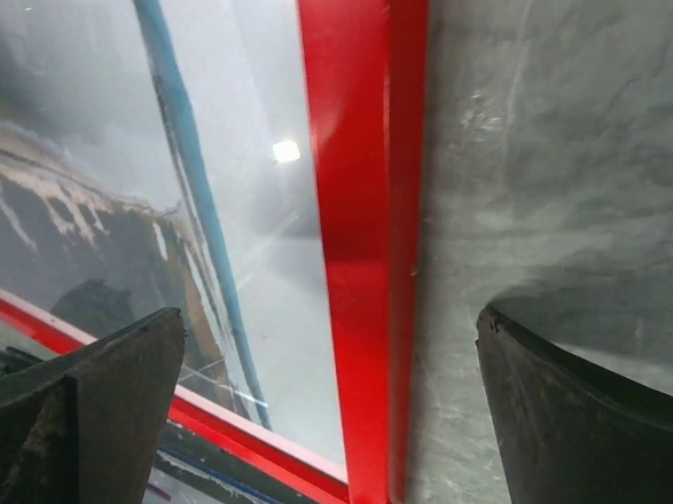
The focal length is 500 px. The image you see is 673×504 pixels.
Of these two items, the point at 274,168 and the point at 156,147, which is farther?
the point at 156,147

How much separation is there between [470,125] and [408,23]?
28 millimetres

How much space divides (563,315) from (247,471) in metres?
0.297

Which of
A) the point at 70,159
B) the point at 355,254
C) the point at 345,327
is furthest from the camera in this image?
the point at 70,159

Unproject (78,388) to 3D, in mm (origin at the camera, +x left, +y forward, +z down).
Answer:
(47, 90, 25)

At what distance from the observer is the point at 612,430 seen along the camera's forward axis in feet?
0.230

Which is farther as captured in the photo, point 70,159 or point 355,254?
point 70,159

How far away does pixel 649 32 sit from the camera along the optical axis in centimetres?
8.7

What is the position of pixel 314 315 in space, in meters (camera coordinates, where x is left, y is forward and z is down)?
(0.008, 0.190, 0.024)

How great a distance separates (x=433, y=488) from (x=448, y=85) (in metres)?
0.195

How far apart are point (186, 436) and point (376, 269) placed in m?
0.311

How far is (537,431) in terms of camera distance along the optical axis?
0.323ft

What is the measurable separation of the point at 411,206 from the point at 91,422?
0.295ft

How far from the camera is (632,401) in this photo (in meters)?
0.076

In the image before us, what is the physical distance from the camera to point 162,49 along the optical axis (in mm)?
150

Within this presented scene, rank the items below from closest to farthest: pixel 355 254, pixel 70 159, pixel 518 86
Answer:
pixel 518 86, pixel 355 254, pixel 70 159

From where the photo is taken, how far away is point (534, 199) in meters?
0.119

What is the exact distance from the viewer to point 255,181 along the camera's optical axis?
0.538ft

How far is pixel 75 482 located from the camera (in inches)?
3.54

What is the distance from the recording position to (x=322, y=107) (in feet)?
0.398

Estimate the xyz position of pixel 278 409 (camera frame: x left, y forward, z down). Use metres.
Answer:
(0.030, 0.256, 0.081)

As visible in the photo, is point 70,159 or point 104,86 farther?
point 70,159

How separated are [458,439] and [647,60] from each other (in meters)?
0.156
